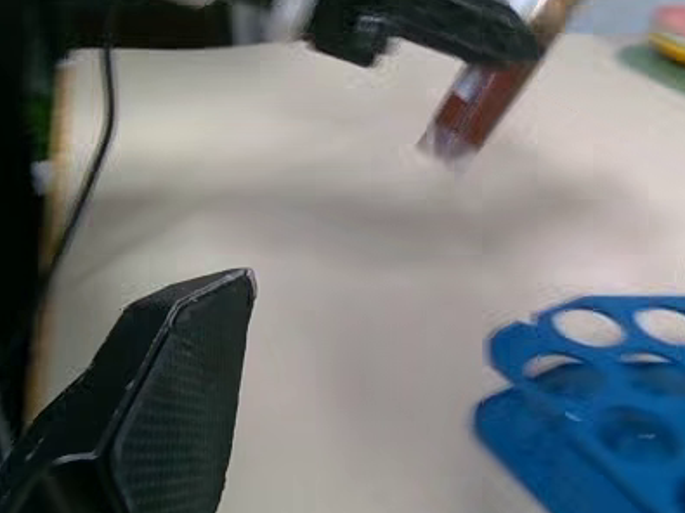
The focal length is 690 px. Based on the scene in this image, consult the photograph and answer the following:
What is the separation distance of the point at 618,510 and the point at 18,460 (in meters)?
0.20

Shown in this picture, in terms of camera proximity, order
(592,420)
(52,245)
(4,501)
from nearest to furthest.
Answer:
(4,501) < (592,420) < (52,245)

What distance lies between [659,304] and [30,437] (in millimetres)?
277

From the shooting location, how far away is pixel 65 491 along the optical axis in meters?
0.06

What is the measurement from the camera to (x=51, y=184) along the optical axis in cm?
48.9

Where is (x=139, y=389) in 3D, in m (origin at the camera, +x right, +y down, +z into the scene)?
(-0.020, 0.013, 0.070)

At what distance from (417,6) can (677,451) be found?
18.7 cm

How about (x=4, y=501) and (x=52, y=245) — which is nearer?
(x=4, y=501)

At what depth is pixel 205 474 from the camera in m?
0.08

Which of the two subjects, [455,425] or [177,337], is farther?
[455,425]

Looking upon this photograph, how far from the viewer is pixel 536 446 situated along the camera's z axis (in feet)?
0.88

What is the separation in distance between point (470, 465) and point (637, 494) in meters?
0.08

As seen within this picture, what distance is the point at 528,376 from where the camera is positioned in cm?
25.3

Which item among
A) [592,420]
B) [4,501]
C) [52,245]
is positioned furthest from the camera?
[52,245]

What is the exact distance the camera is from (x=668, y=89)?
685 mm

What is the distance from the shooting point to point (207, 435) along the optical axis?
0.277 feet

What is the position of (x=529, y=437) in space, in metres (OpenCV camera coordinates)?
(0.077, 0.074, 0.271)

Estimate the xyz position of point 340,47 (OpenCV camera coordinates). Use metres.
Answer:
(0.000, -0.081, 0.270)

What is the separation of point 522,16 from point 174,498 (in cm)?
26.0

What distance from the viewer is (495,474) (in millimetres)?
266

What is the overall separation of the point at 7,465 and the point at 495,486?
228 millimetres

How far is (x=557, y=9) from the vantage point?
11.14 inches

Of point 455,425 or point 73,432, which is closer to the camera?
point 73,432
